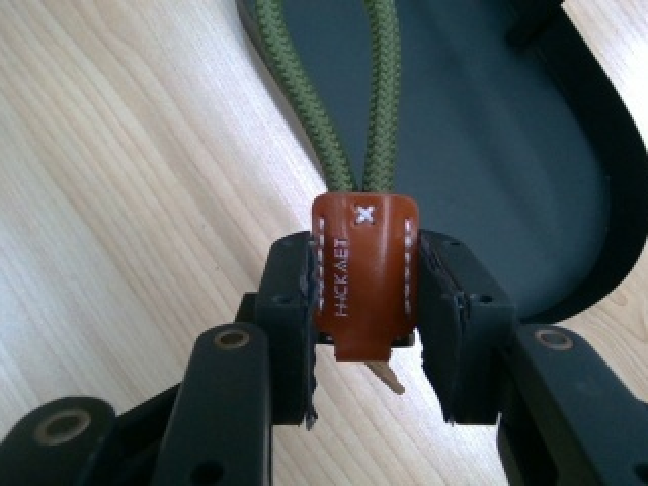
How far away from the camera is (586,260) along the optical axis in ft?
0.839

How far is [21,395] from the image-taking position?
0.220 metres

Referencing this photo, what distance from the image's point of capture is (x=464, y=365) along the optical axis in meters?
0.072

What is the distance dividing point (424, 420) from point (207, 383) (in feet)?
0.688

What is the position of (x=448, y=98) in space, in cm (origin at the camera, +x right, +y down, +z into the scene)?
(7.4, -8.6, 25.9)

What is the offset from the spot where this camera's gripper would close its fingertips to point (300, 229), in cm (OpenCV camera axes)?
(-2.2, -1.4, 13.0)

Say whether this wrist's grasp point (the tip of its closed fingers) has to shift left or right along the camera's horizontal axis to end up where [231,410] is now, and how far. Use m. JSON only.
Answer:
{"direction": "left", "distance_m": 0.021}

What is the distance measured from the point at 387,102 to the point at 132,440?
0.236 feet

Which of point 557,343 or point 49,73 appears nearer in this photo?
point 557,343

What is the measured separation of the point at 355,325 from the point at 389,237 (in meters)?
0.017

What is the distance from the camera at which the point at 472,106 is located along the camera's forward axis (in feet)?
0.852

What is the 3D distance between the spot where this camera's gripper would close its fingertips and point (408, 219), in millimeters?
32

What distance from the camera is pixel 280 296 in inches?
2.85

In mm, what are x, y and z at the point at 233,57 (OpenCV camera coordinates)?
(-51, -105, 249)

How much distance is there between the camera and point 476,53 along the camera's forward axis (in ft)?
0.866

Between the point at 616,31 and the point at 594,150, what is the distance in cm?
8.4

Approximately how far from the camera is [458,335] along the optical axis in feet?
0.232

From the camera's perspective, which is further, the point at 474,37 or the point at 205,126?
the point at 474,37

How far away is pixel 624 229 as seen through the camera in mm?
247

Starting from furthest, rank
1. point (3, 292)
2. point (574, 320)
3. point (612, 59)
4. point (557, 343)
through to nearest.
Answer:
point (612, 59)
point (574, 320)
point (3, 292)
point (557, 343)

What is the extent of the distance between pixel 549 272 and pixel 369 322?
0.691ft

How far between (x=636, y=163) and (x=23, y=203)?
0.329 m

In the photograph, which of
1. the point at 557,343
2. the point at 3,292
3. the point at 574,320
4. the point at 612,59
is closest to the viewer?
the point at 557,343

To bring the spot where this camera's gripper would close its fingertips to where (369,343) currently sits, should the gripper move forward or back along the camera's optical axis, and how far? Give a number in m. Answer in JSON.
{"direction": "back", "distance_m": 0.030}

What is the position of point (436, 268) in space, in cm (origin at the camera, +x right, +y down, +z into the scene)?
(2.1, 0.5, 8.1)

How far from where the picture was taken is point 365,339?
0.270ft

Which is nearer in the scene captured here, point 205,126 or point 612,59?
point 205,126
